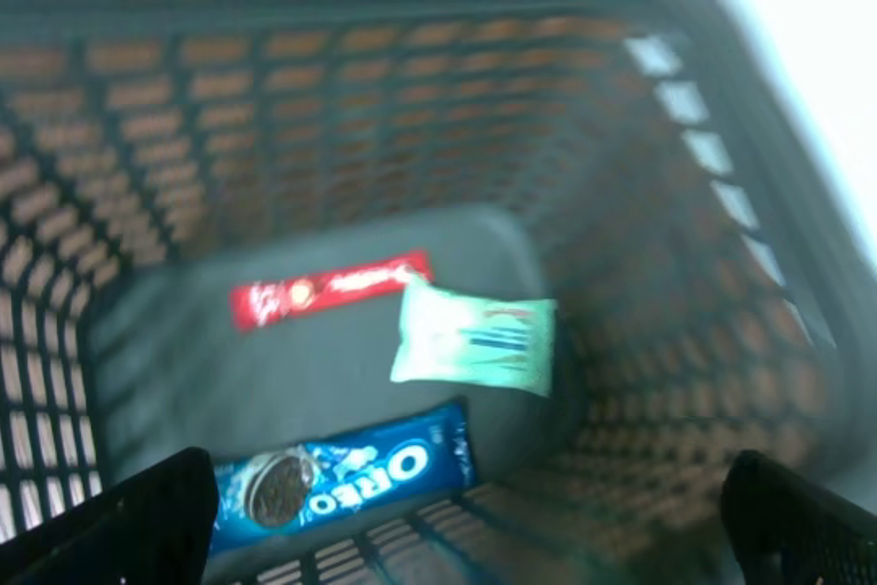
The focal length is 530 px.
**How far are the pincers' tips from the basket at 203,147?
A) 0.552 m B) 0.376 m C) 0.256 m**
C) 0.256 m

